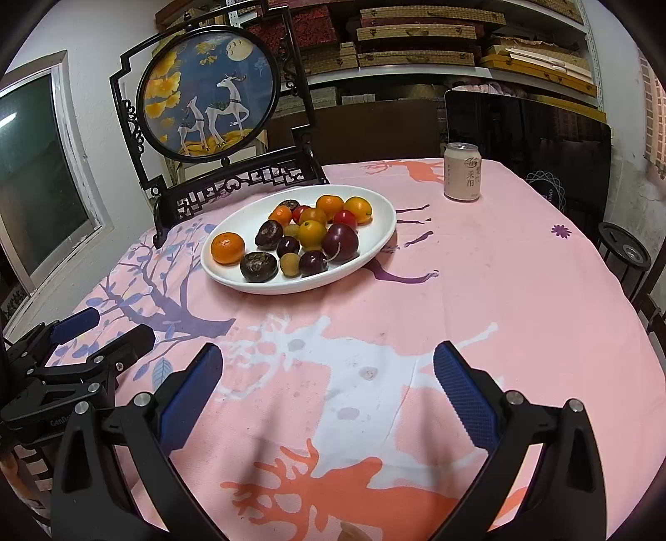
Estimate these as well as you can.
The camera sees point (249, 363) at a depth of 8.0 in.
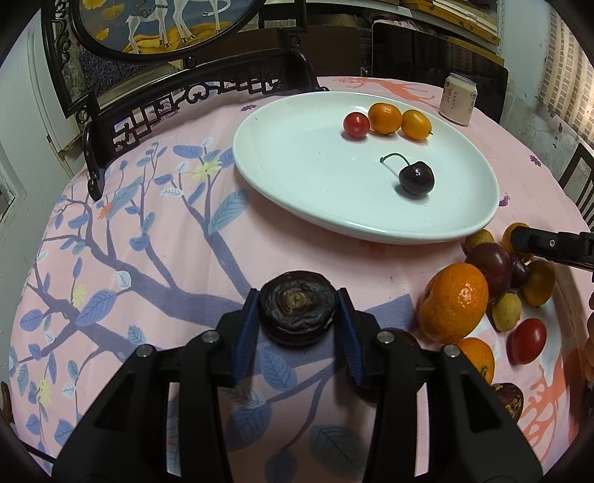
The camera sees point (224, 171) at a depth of 8.1 in.
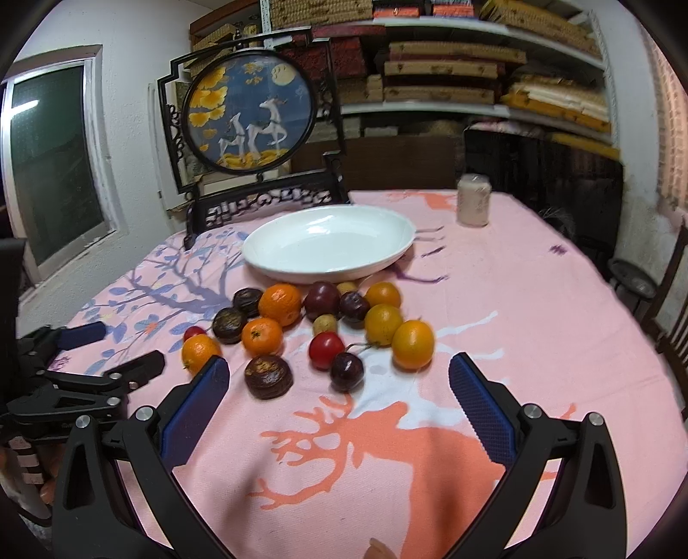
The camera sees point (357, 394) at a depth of 7.5 in.
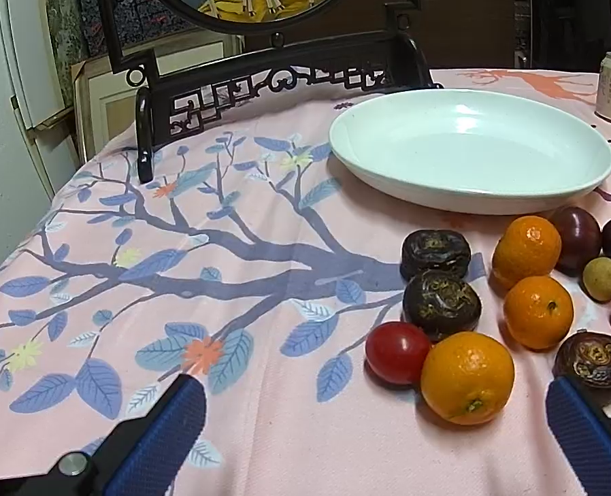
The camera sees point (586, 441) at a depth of 2.9 in.
